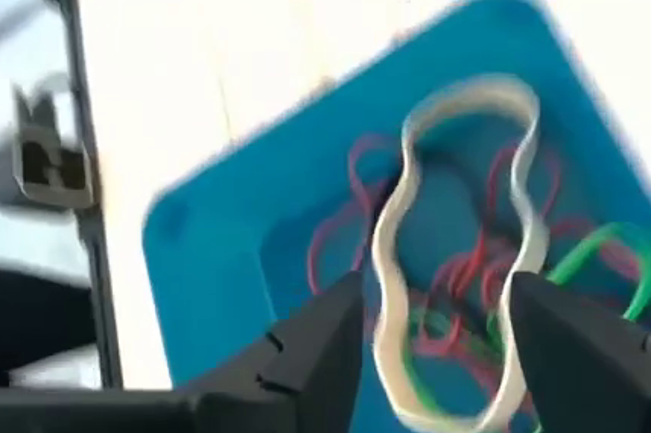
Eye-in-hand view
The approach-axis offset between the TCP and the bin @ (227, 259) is 12.4 cm.
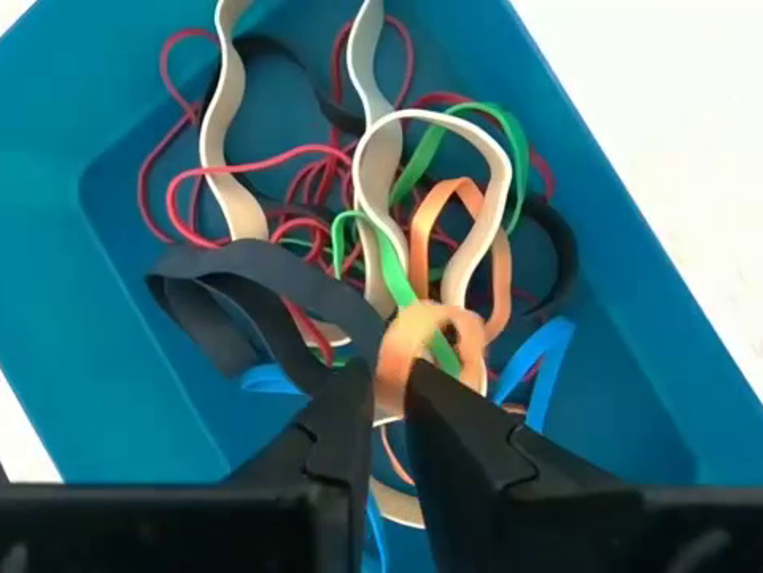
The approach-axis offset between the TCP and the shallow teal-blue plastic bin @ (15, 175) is 10.9 cm.
